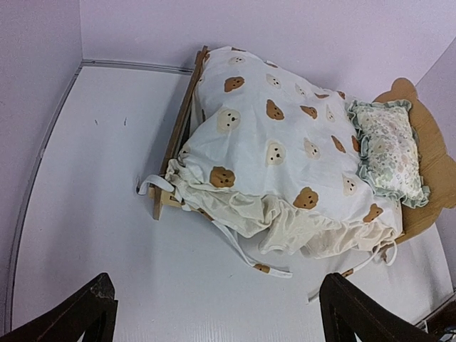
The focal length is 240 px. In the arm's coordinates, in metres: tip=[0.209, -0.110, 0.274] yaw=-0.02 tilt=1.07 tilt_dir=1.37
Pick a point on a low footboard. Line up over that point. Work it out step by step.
Low footboard: at (179, 136)
Spot straight below the gripper: (163, 303)
Error right in the image ≈ -0.012 m (measured parallel to the ground, though from here the point appears right of the landing spot)
Error up in the image ≈ 0.226 m
Image right, in the arm's axes = (cos(yaw), sin(yaw)) = (cos(-0.02), sin(-0.02)) = (1.000, -0.020)
Image up, in the arm's axes = (-sin(yaw), cos(yaw)) = (0.020, 1.000)
Move = error right · image right + error up · image up = -0.012 · (1.000, -0.020) + 0.226 · (0.020, 1.000) = (-0.007, 0.226) m
New position = tip + move = (0.209, -0.110) + (-0.007, 0.226) = (0.202, 0.116) m
Length of the move = √((-0.007)² + 0.226²) = 0.226 m
Lined up to begin with (within 0.02 m)? 0.226 ≥ 0.02, so no
